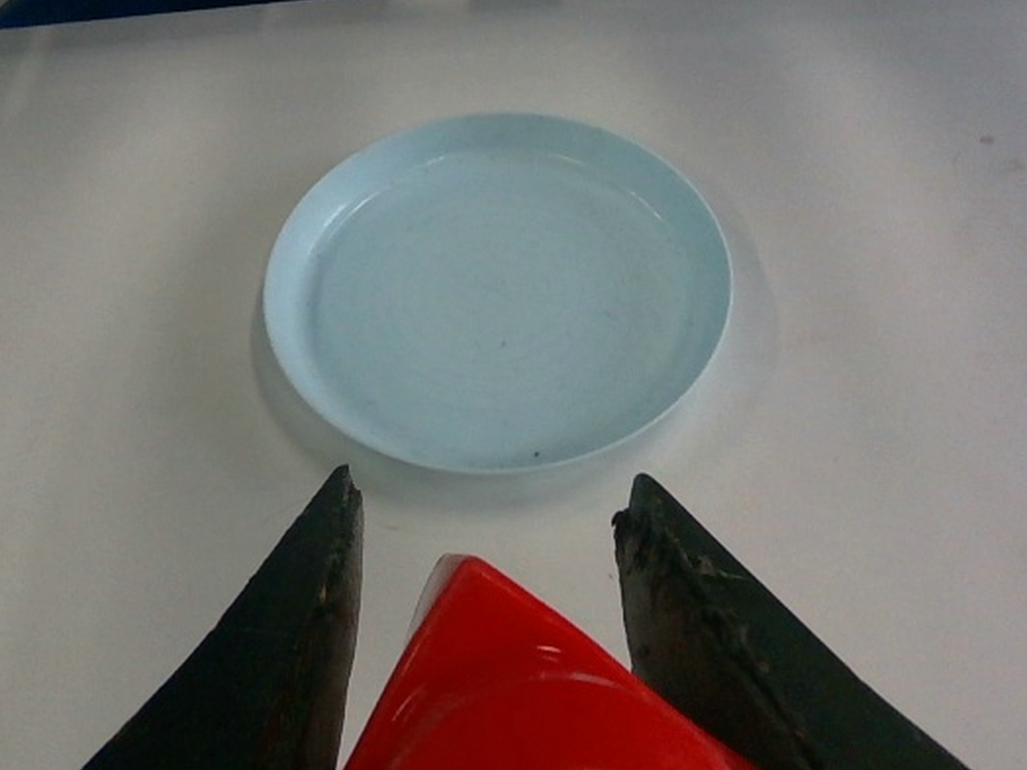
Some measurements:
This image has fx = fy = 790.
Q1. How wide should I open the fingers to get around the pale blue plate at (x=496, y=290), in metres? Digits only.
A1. 0.186

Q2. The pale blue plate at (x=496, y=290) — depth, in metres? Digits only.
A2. 0.333

